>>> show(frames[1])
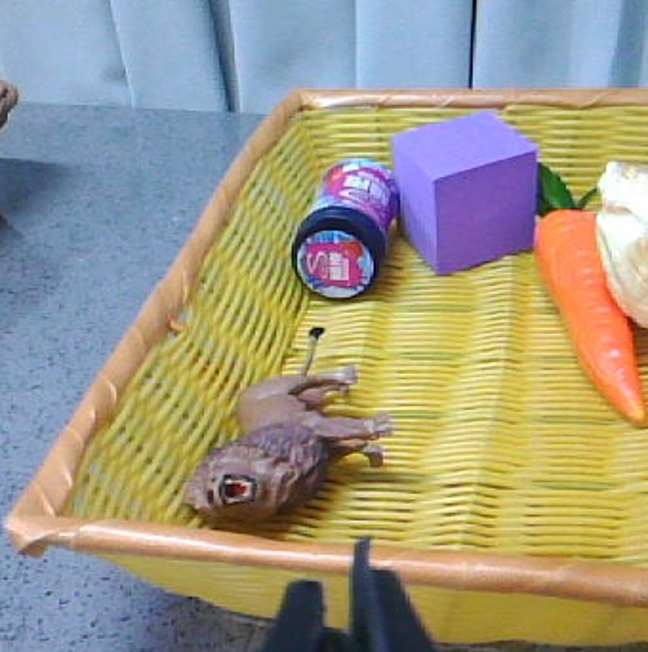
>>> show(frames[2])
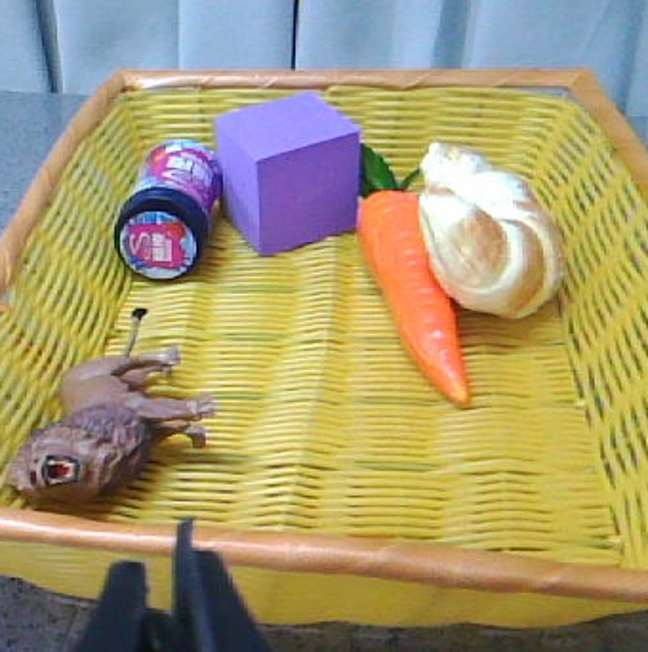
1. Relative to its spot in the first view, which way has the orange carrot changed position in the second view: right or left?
left
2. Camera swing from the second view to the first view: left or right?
left
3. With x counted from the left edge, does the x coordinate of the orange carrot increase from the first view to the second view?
no
